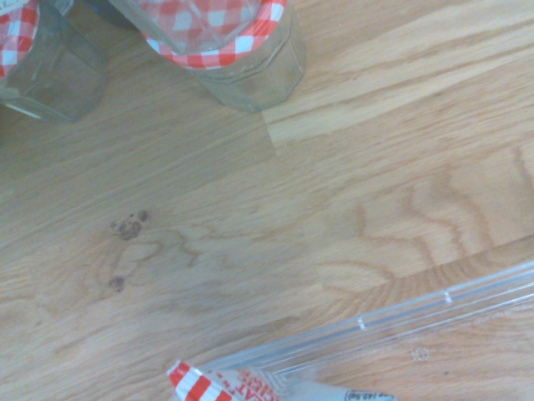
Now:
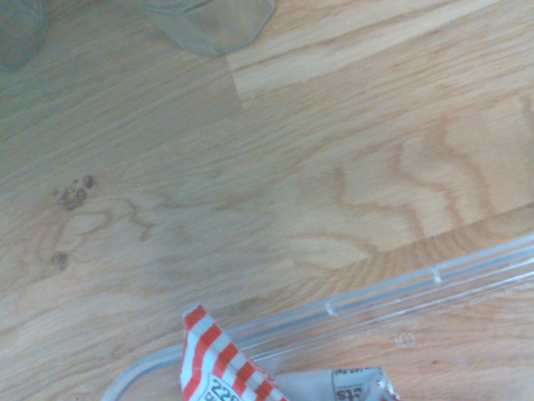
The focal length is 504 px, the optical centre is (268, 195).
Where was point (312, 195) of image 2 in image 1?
[337, 229]
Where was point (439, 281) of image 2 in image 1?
[450, 301]
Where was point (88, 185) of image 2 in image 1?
[143, 219]
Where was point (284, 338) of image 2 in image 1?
[315, 352]
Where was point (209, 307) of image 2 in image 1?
[248, 326]
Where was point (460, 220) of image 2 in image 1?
[465, 251]
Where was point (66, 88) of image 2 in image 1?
[123, 135]
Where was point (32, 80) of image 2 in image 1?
[93, 128]
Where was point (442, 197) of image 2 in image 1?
[449, 231]
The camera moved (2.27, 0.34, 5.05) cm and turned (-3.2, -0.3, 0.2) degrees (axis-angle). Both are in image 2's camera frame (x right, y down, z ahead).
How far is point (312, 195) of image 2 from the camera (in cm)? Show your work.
Same point in image 1: (337, 229)
Lens distortion: small
Corrected for the turn = (337, 229) rotated by (3.2, 0.3, -0.2) degrees = (340, 201)
Parallax in x = 340 − 312 = 28 px
Pixels from centre = 340 − 268 = 72 px
Depth = (focal length × move right − pixels from centre × move ahead) / parallax = (504 × 2.27 − 72 × 5.05) / 28 = (1144.08 − 363.6) / 28 = 780.48 / 28 = 27.9 cm
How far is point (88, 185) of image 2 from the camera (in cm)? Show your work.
Same point in image 1: (143, 219)
Lens distortion: small
Corrected for the turn = (143, 219) rotated by (3.2, 0.3, -0.2) degrees = (146, 191)
Parallax in x = 146 − 88 = 58 px
Pixels from centre = 146 − 268 = -122 px
Depth = (focal length × move right − pixels from centre × move ahead) / parallax = (504 × 2.27 − (-122) × 5.05) / 58 = (1144.08 − (-616.1)) / 58 = 1760.18 / 58 = 30.3 cm
